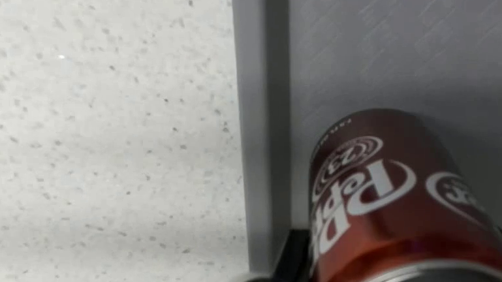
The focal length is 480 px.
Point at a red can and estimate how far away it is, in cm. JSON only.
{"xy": [420, 279], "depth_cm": 11.7}
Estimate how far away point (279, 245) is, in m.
0.23
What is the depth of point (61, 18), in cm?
18.6
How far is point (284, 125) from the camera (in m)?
0.21
